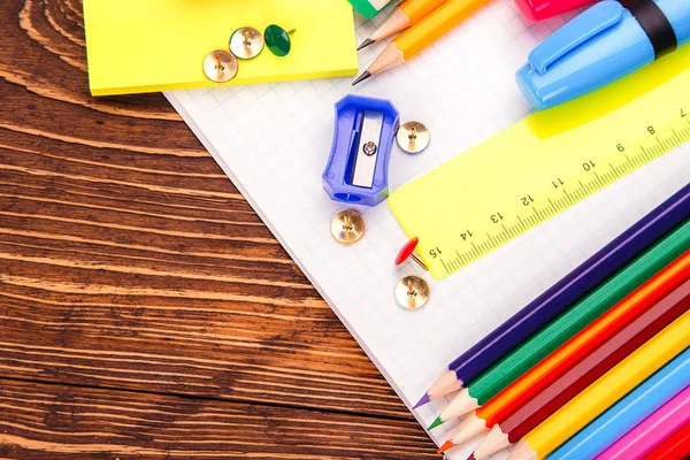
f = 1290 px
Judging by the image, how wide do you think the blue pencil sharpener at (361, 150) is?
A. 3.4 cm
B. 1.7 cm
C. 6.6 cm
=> B
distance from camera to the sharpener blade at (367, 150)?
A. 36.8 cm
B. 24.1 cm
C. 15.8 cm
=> A
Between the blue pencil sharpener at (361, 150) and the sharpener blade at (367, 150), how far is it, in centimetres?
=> 0.2 cm
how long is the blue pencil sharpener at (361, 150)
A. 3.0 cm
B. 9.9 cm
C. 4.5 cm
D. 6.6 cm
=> A
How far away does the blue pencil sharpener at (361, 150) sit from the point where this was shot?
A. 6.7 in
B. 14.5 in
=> B
